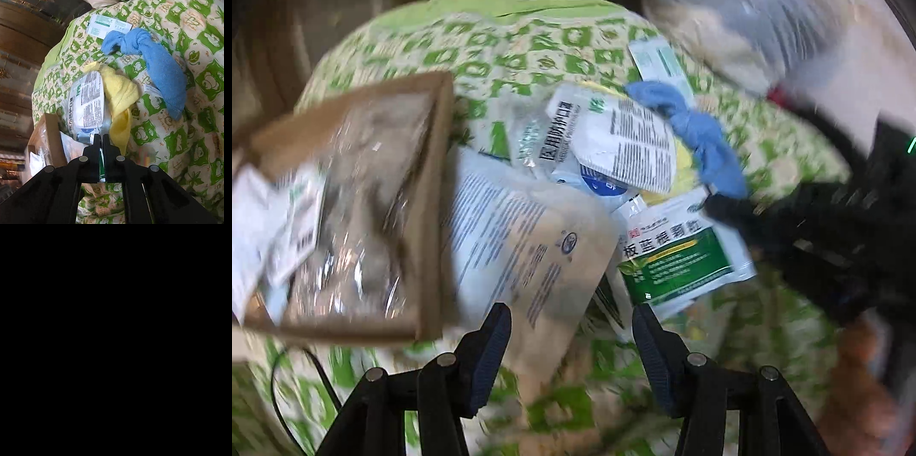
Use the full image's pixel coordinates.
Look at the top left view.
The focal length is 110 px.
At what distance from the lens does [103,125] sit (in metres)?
0.171

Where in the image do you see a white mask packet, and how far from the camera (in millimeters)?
(87, 105), 185 millimeters

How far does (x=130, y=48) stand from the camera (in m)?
0.184

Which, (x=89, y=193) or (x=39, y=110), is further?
(x=39, y=110)

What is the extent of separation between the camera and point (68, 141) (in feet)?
0.721

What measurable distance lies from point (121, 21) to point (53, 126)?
1.019ft

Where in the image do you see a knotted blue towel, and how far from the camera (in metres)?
(161, 69), 0.139 metres

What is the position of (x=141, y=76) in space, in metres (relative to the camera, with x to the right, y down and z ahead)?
(0.054, -0.062, 0.186)

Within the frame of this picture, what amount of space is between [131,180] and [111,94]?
0.133 m

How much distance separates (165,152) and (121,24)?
0.279m

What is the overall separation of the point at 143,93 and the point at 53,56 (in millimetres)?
405

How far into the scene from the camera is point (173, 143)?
0.143 metres

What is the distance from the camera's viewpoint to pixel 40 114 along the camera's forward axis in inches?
14.48

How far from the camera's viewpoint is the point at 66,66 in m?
0.320

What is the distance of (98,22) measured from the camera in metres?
0.216

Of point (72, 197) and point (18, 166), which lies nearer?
point (72, 197)

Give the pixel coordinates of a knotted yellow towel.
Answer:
(119, 94)

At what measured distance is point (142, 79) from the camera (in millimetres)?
185

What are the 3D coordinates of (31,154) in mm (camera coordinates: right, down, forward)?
(-318, 173, 334)

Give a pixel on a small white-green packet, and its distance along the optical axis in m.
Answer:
[107, 26], 0.215 m
